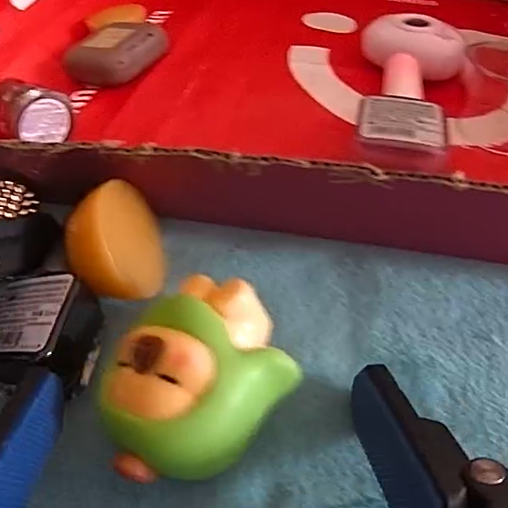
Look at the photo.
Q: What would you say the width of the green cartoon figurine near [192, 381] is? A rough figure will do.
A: 4 centimetres
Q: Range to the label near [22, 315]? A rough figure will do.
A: 13 centimetres
